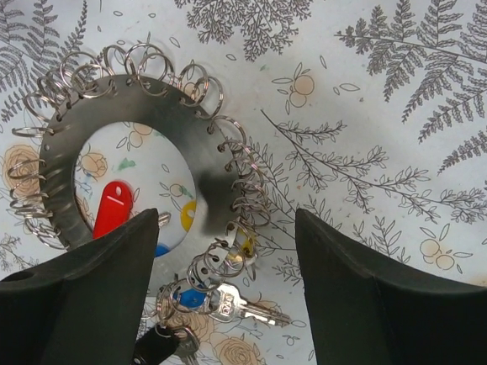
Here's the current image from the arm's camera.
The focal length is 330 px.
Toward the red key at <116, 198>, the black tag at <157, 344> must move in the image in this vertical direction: up.
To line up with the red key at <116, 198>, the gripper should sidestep left.
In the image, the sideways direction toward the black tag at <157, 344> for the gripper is left.
